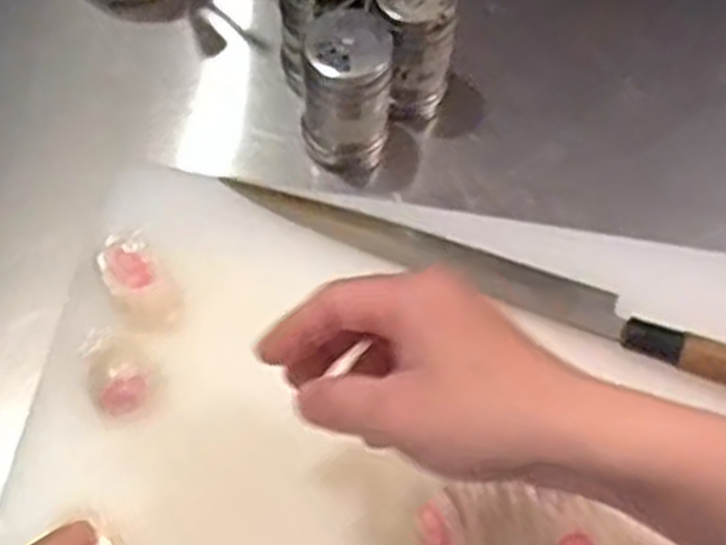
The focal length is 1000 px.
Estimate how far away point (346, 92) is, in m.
0.558
